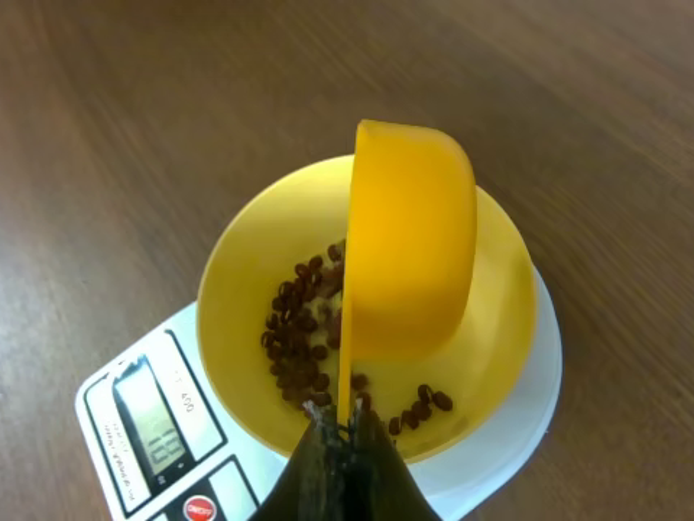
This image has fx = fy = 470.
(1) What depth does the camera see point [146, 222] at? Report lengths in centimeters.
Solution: ~30.4 centimeters
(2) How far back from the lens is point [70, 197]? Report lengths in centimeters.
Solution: ~32.5 centimeters
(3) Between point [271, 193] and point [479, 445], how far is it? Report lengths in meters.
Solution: ~0.128 meters
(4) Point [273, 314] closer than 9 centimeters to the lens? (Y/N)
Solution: N
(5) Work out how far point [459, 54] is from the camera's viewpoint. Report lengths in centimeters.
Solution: ~33.7 centimeters
